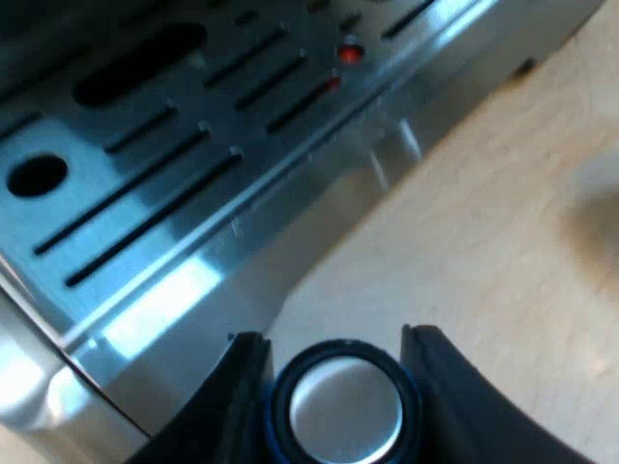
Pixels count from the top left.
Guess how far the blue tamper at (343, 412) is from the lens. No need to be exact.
0.09m
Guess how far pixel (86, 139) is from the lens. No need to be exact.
0.19m
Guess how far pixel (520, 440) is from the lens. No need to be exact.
0.08m
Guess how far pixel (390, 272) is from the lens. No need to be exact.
0.23m
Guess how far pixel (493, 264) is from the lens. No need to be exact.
0.23m
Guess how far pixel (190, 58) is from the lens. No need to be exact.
0.22m
